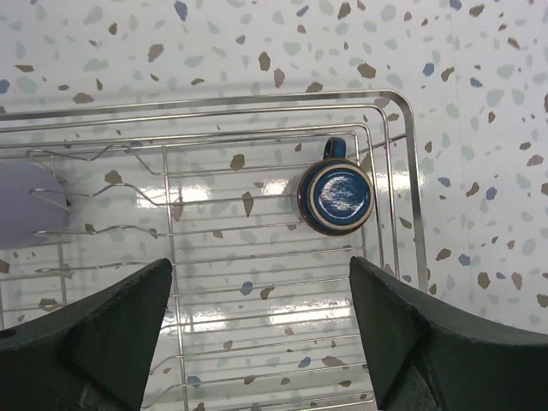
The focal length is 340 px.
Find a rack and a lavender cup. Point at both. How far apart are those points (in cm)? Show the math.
Rack: pixel (411, 171), depth ≈ 26.1 cm
Lavender cup: pixel (30, 205), depth ≈ 27.6 cm
Gap in the image plane ≈ 31.3 cm
Depth gap = 27.6 - 26.1 = 1.5 cm
Straight-line distance = sqrt(gap in the image plane^2 + depth gap^2) = sqrt(31.3^2 + 1.5^2) = 31.3 cm
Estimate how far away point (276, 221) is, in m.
0.359
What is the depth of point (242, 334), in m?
0.357
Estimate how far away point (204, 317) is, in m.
0.355
